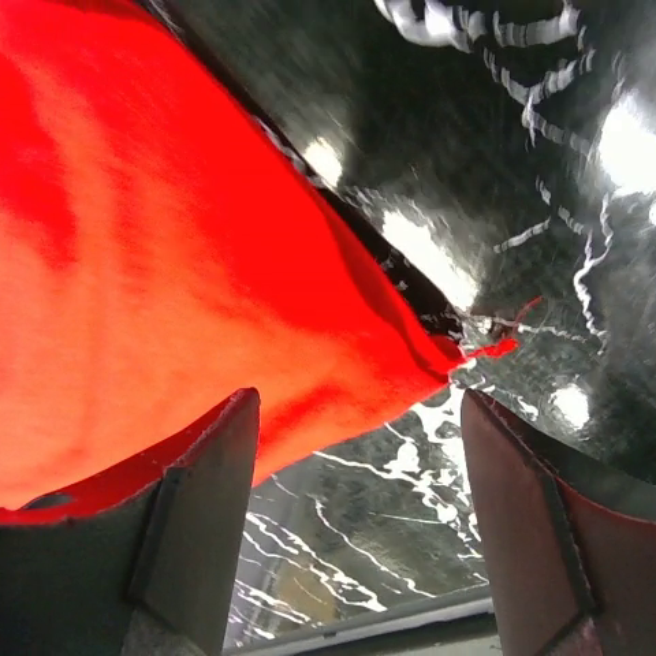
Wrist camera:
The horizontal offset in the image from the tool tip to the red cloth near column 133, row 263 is 7 cm to the left.
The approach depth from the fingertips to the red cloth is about 4 cm.
